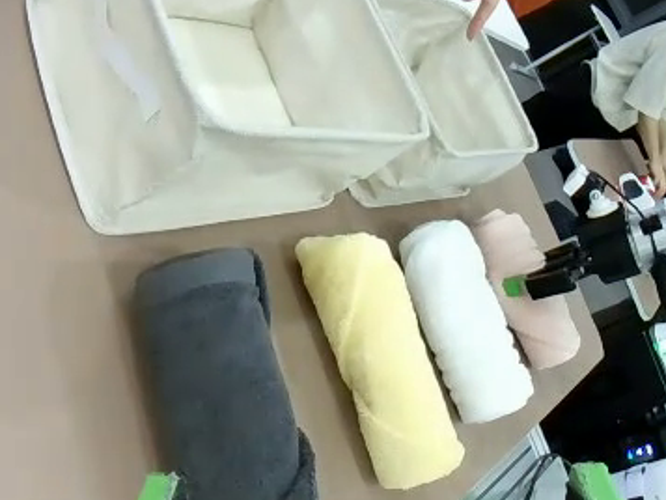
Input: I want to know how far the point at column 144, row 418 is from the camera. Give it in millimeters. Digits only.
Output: 415
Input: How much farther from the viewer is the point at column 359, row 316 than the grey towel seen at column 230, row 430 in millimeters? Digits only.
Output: 158
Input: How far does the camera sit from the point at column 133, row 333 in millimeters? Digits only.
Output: 437
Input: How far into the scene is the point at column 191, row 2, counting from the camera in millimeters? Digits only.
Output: 582
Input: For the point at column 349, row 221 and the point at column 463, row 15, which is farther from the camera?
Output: point at column 463, row 15
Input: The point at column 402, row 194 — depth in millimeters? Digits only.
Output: 740
